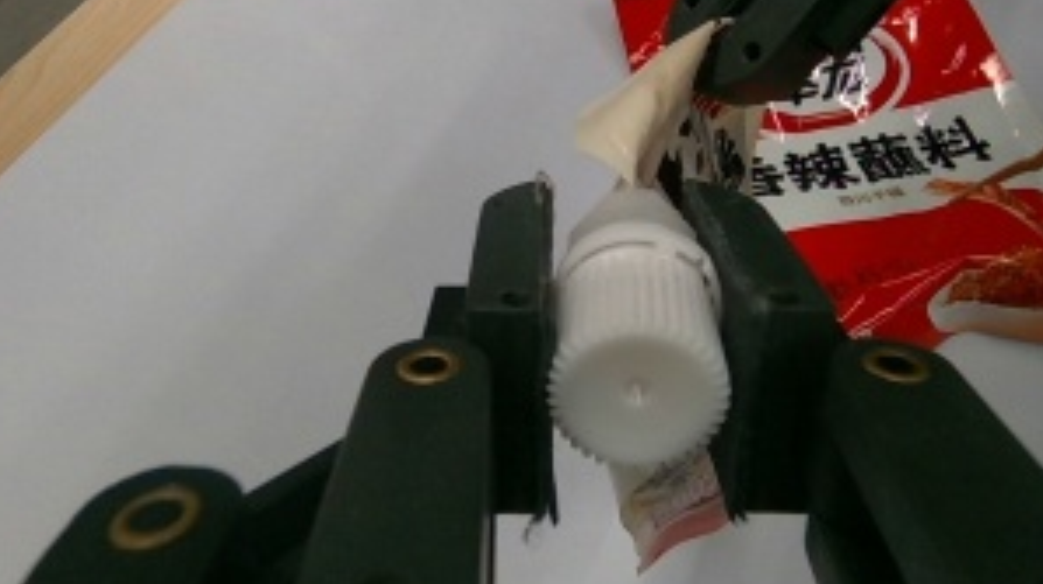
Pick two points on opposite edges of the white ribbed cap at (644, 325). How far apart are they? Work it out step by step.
Physical span: about 1.7 cm
Endpoints: (561, 325), (715, 325)
Span in the image = 715 - 561 = 154 px
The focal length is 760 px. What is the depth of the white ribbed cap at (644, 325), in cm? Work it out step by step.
Depth = focal length * physical span / span in the image = 760 * 1.7 / 154 = 8.4 cm
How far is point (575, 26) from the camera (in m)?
0.385
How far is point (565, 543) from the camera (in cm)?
25.5
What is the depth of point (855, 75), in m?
0.340
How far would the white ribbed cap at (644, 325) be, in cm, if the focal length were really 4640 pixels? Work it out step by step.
Depth = focal length * physical span / span in the image = 4640 * 1.7 / 154 = 51.2 cm
